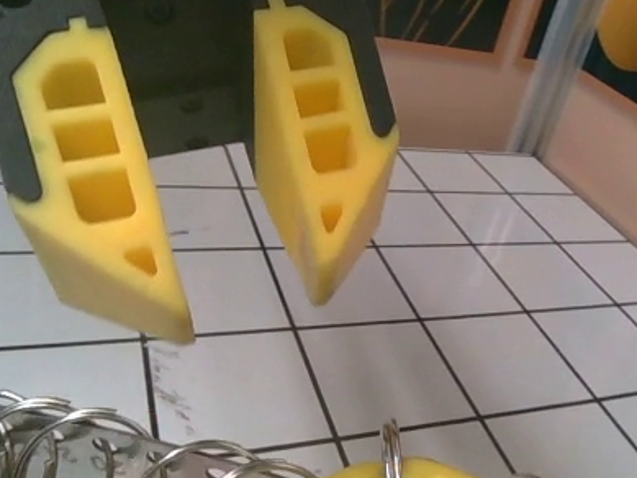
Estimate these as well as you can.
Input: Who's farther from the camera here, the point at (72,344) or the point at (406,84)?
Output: The point at (406,84) is deeper.
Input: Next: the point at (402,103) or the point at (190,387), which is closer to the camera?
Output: Should be the point at (190,387).
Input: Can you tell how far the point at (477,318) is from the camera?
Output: That's 503 millimeters.
